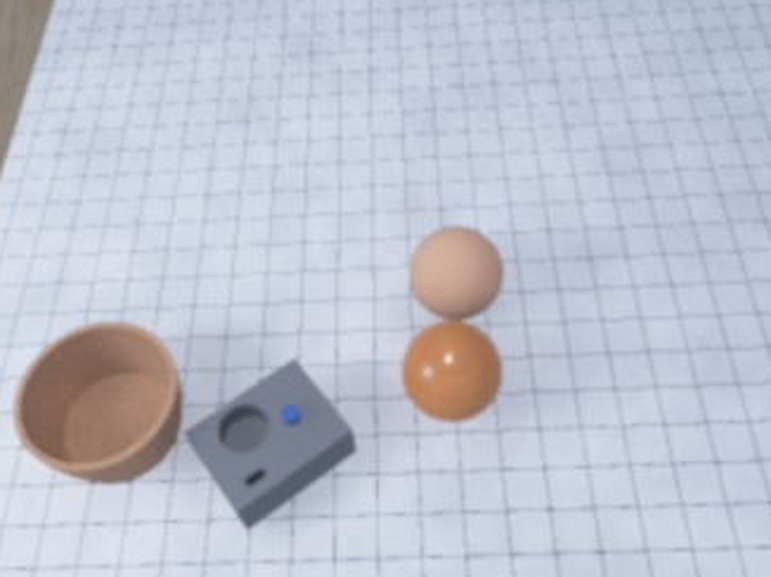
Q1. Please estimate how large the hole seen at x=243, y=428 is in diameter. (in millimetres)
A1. 33mm

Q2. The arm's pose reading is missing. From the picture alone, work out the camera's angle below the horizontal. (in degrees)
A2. 57 deg

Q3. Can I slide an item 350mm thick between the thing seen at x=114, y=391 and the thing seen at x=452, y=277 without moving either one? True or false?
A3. false

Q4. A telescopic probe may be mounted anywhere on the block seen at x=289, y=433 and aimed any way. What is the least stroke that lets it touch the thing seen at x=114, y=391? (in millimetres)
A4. 9mm

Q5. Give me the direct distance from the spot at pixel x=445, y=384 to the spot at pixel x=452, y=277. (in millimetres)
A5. 79mm

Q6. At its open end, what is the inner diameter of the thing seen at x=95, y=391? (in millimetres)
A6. 97mm

